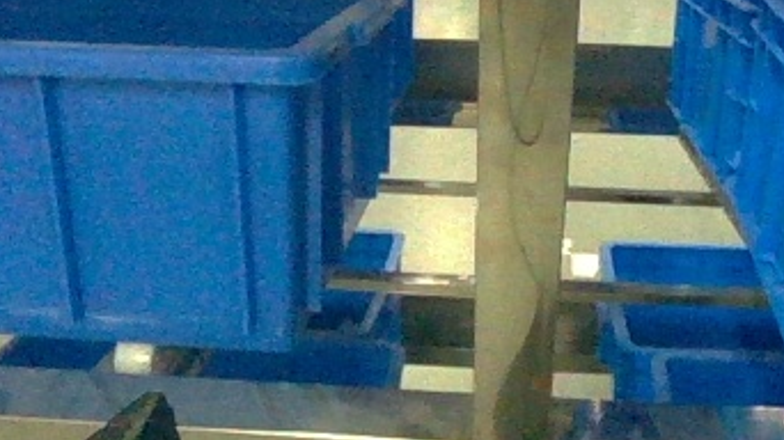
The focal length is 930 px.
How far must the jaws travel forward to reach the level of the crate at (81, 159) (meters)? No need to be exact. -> 0.35
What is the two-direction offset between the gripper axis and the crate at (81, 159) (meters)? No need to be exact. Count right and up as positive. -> [-0.21, -0.16]
